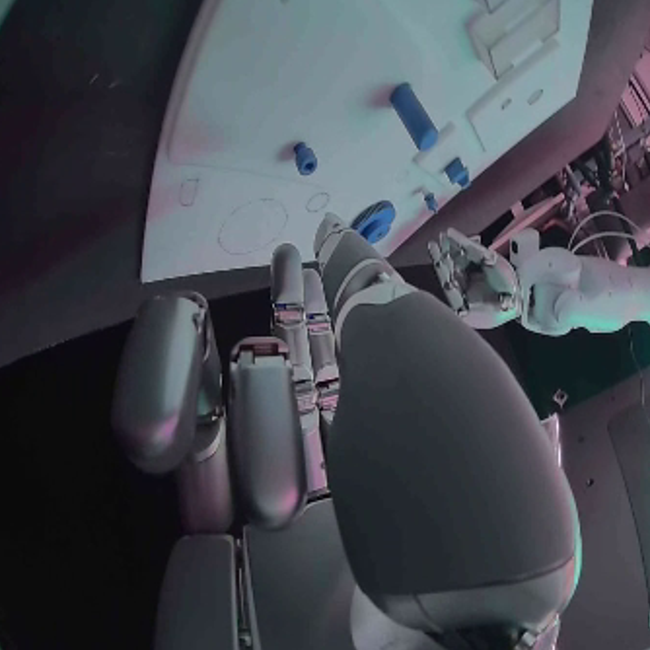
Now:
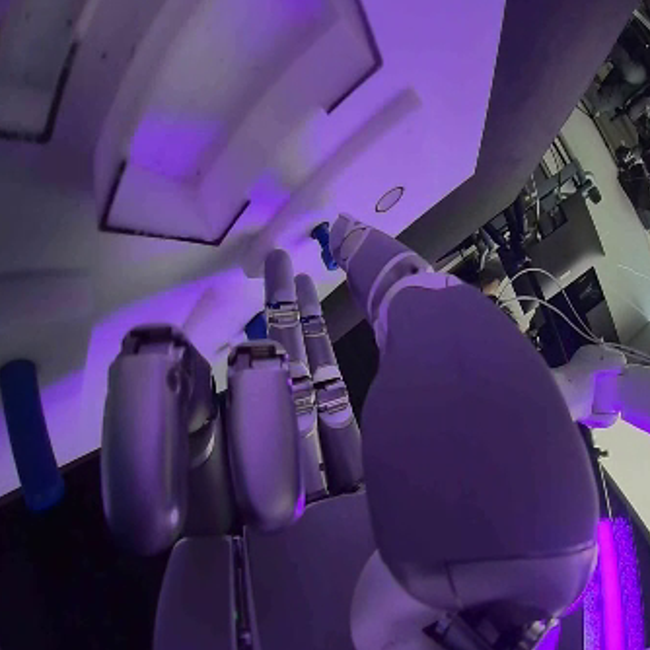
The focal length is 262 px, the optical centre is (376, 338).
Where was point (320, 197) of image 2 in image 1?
[515, 80]
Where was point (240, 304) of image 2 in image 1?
[455, 140]
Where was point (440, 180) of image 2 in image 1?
[557, 93]
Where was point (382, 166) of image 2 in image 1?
[539, 72]
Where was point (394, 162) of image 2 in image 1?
[543, 72]
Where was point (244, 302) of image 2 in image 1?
[456, 140]
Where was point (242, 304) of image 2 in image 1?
[455, 141]
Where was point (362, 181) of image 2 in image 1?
[530, 78]
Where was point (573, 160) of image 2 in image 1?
out of view
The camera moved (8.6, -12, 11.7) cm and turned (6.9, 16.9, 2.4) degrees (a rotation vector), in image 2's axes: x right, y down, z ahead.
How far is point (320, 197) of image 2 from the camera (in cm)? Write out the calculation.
Same point in image 1: (515, 80)
Lens distortion: too large to triangulate
Estimated depth ≈ 10.9 cm
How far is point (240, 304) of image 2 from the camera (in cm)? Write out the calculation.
Same point in image 1: (455, 140)
Lens distortion: too large to triangulate
Estimated depth ≈ 15.1 cm
